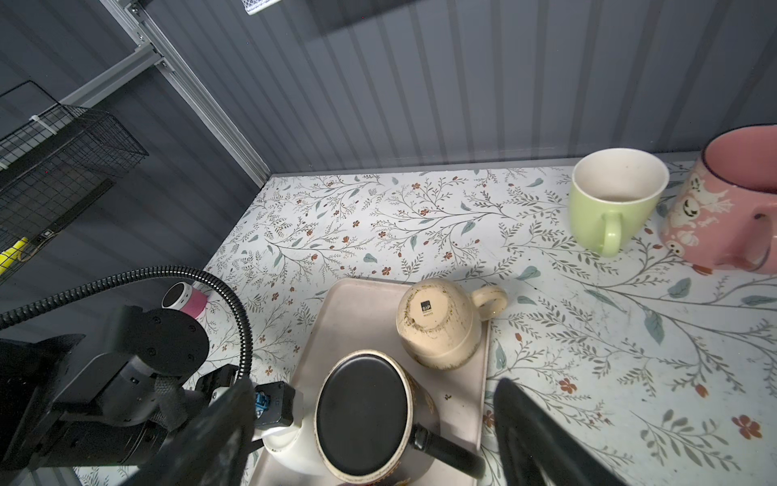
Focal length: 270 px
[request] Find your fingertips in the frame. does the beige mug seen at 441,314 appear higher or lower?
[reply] higher
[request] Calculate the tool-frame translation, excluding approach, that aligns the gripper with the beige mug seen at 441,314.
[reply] right by 2.7 inches, then down by 4.4 inches
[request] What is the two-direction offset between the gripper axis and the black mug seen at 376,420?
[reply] left by 0.1 inches, then down by 6.0 inches
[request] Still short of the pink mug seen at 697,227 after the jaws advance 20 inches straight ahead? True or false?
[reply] false
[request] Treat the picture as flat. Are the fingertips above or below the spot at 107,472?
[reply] above
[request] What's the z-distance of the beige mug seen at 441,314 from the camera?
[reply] 11.6 inches
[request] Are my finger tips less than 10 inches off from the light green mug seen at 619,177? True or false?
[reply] false
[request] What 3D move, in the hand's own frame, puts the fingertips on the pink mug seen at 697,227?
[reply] right by 13.1 inches, then down by 1.1 inches, then forward by 7.8 inches
